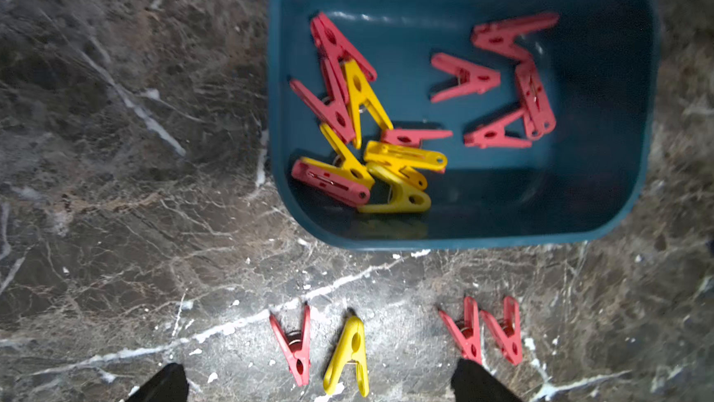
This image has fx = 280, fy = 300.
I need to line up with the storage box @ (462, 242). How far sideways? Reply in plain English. Lining my fingers up with the storage box @ (462, 242) takes a sideways move of 8.5 cm to the right.
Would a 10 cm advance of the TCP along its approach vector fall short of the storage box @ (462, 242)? no
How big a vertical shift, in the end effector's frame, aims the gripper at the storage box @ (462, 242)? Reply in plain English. For the arm to point straight at the storage box @ (462, 242), its up/down shift in the gripper's own frame is 0.2 cm up.
